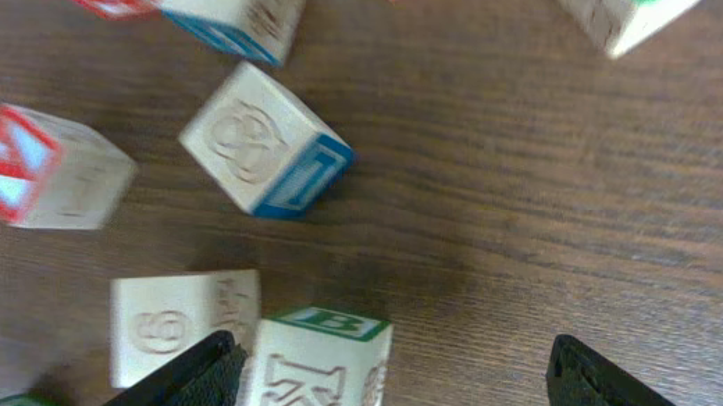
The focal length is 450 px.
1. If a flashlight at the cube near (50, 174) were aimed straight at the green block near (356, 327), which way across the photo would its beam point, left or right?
right
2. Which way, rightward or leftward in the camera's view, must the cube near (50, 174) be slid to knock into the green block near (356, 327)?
rightward
